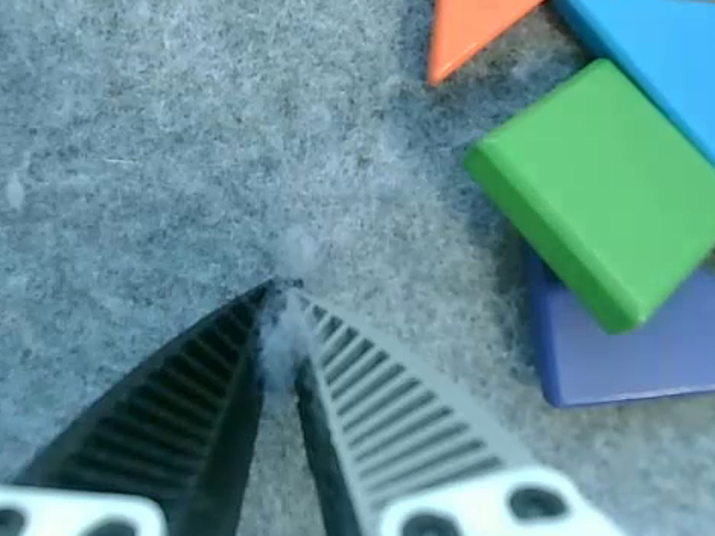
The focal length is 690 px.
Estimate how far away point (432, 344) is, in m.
0.128
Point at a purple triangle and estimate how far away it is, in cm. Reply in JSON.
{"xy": [708, 341], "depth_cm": 11.5}
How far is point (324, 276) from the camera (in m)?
0.130
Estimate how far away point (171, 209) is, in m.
0.133
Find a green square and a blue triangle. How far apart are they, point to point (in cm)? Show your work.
Green square: pixel (607, 189), depth ≈ 11.1 cm
Blue triangle: pixel (688, 51), depth ≈ 12.0 cm
Gap in the image plane ≈ 3.0 cm
Depth gap = 12.0 - 11.1 = 0.9 cm
Distance = sqrt(gap in the image plane^2 + depth gap^2) = sqrt(3.0^2 + 0.9^2) = 3.1 cm
